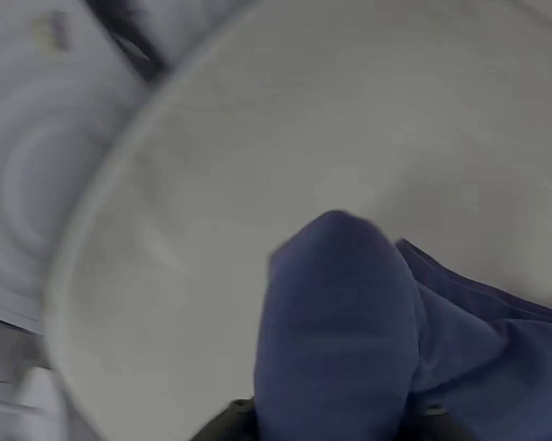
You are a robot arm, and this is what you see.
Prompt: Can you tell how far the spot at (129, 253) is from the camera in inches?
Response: Looks like 11.7 inches.

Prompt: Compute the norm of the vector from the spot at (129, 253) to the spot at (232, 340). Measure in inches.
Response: About 6.2 inches.

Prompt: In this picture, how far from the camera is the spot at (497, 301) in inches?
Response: Maybe 5.9 inches.

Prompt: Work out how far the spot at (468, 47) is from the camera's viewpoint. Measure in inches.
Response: 10.6 inches or so.

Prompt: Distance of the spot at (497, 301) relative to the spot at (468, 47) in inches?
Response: Close to 11.5 inches.

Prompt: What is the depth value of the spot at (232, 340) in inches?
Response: About 8.3 inches.

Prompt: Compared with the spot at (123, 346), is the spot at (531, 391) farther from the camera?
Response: no

